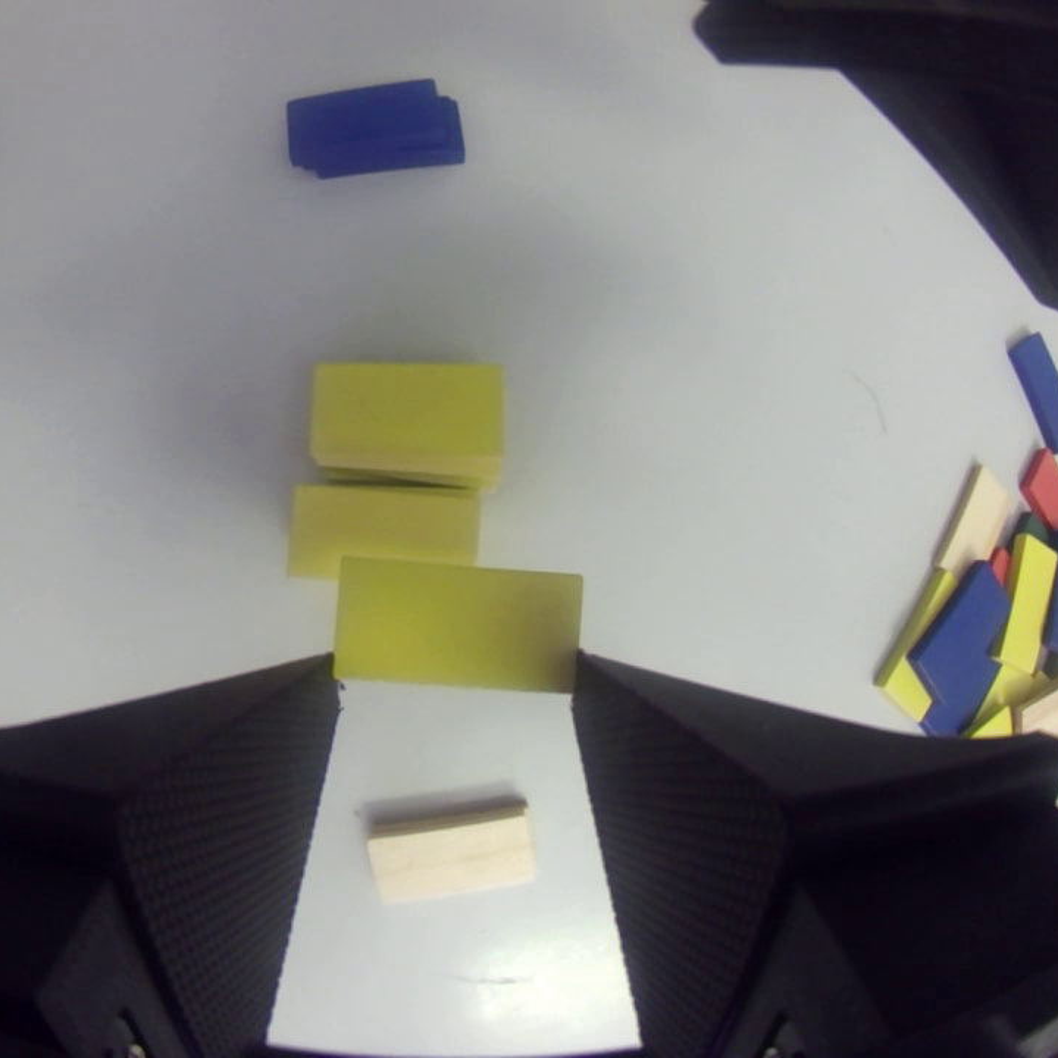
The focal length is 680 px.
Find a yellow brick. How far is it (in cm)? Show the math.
Pixel: (460, 626)
Opposite edges: (337, 617), (578, 633)
Size in pixels = sqrt((578 - 337)**2 + (633 - 617)**2) = 242 px
Physical size ~ 5.1 cm
Depth = focal length * physical size / size in pixels = 680 * 5.1 / 242 = 14.3 cm
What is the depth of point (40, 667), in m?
0.156
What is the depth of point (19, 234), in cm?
17.1
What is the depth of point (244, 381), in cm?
16.8
